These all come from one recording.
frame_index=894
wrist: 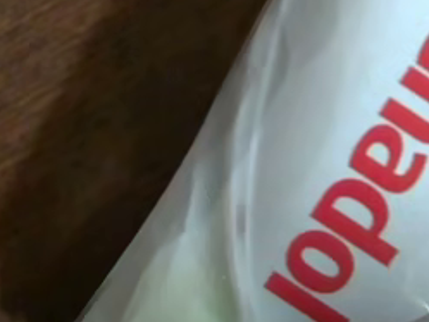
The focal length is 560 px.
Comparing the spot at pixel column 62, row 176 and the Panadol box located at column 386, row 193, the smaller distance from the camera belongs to the Panadol box located at column 386, row 193.
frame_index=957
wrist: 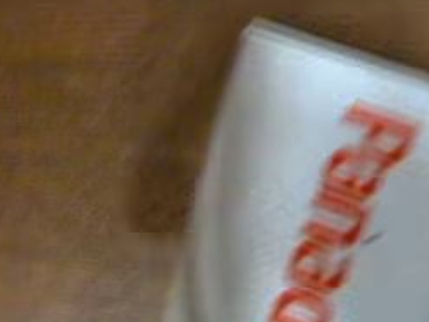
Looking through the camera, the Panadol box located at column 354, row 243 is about 0.105 meters away.
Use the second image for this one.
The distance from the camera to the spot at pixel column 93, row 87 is 0.132 meters.
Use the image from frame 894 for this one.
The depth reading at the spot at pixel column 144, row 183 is 0.108 meters.
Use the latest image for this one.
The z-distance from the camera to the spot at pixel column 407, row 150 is 0.101 meters.
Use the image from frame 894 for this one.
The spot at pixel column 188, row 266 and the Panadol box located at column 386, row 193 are 0.028 meters apart.
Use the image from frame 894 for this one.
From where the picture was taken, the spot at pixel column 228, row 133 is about 0.075 meters away.
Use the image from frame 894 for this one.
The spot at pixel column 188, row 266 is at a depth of 0.076 meters.
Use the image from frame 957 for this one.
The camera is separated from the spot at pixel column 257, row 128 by 0.111 meters.
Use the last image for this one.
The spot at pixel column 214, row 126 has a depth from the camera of 0.122 meters.
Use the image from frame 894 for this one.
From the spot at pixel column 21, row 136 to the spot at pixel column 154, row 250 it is 0.048 meters.
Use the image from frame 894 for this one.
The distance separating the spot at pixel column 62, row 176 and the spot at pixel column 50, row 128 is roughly 0.010 meters.
